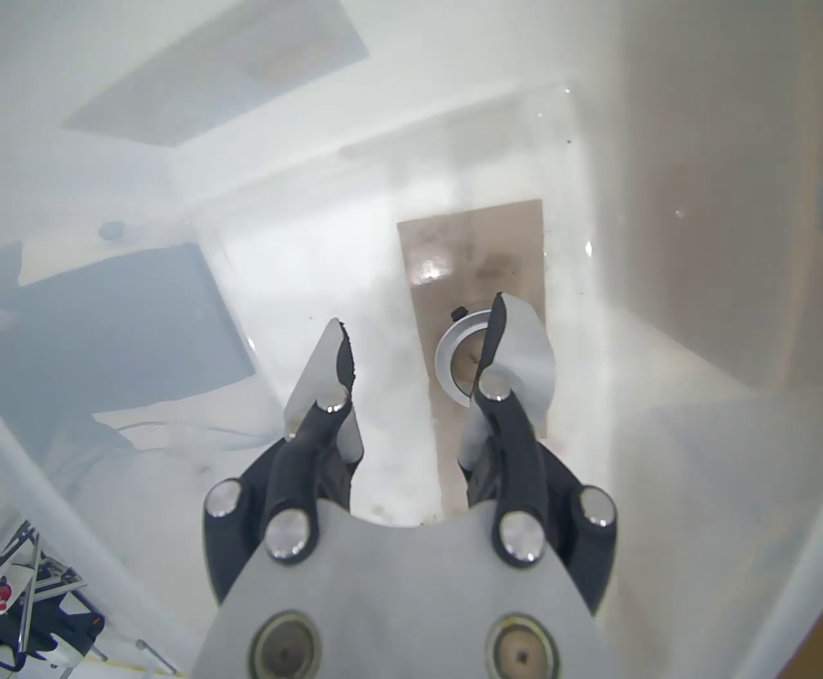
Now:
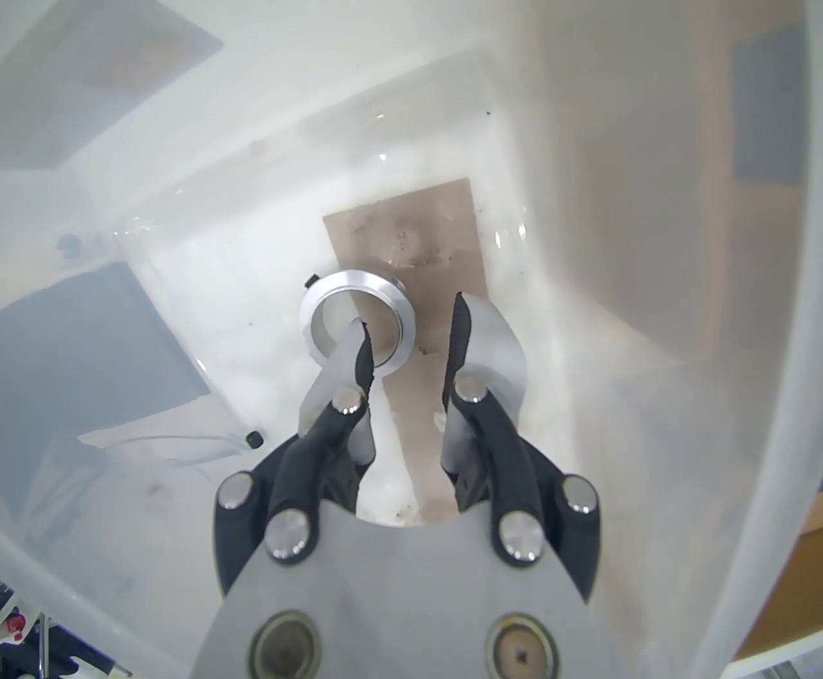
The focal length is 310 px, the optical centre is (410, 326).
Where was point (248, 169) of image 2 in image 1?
[332, 172]
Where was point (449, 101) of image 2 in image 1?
[532, 126]
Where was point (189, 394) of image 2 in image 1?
[237, 381]
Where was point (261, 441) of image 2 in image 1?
hidden
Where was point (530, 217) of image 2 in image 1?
[597, 240]
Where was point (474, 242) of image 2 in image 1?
[539, 261]
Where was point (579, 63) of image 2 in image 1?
[659, 102]
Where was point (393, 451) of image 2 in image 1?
[428, 459]
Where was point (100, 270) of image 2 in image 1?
[171, 252]
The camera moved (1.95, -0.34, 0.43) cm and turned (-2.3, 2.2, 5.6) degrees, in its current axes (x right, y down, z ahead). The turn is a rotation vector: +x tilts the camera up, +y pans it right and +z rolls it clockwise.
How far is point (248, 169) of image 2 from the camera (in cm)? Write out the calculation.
In image 1: (332, 172)
Lens distortion: small
Without the rotation = (332, 172) rotated by (2.3, -2.2, -5.6) degrees = (302, 164)
Parallax in x = 302 - 248 = 54 px
Pixels from centre = 302 - 410 = -108 px
Depth = (focal length * move right - pixels from centre * move ahead) / parallax = (310 * 1.95 - (-108) * 0.43) / 54 = (604.5 - (-46.44)) / 54 = 650.94 / 54 = 12.1 cm
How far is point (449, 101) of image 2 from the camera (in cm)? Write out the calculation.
In image 1: (532, 126)
Lens distortion: small
Without the rotation = (532, 126) rotated by (2.3, -2.2, -5.6) degrees = (501, 100)
Parallax in x = 501 - 449 = 52 px
Pixels from centre = 501 - 410 = 91 px
Depth = (focal length * move right - pixels from centre * move ahead) / parallax = (310 * 1.95 - 91 * 0.43) / 52 = (604.5 - 39.13) / 52 = 565.37 / 52 = 10.9 cm
